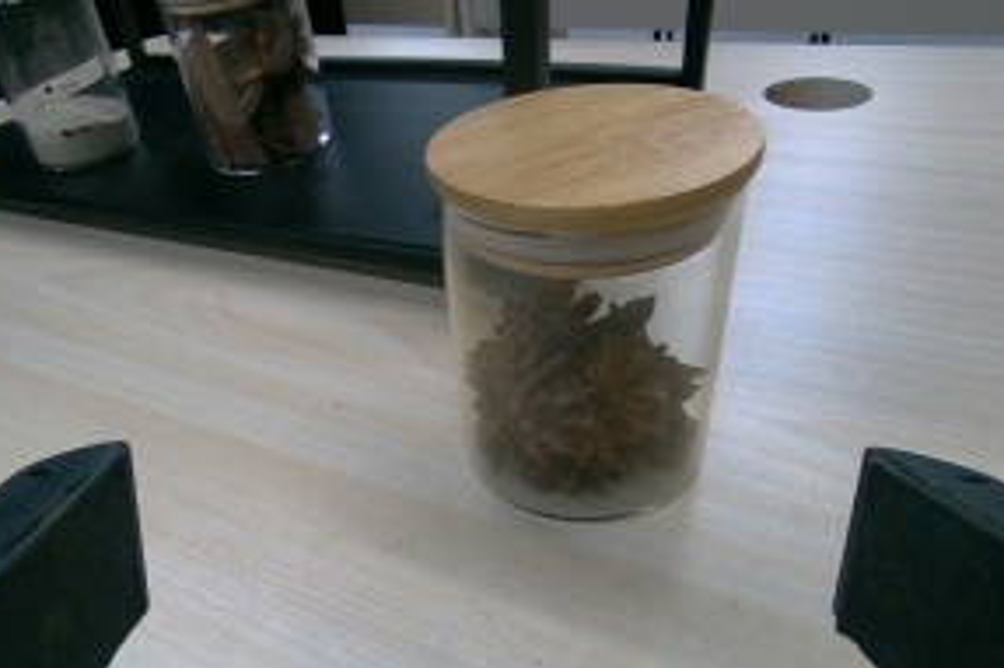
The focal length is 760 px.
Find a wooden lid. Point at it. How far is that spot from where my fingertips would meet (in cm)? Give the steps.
Where the fingertips would meet: pixel (475, 465), depth ≈ 11.2 cm
Wooden lid: pixel (592, 159), depth ≈ 14.7 cm
Ahead = object depth - fingertip depth = 14.7 - 11.2 = 3.5 cm
Right of the fingertips ≈ 2.6 cm
Down from the fingertips ≈ -5.7 cm
Total distance = sqrt(ahead^2 + right^2 + down^2) = sqrt(3.5^2 + 2.6^2 + (-5.7)^2) = 7.2 cm
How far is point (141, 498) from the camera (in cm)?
21.6
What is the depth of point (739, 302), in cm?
25.2
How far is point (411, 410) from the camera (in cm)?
23.0
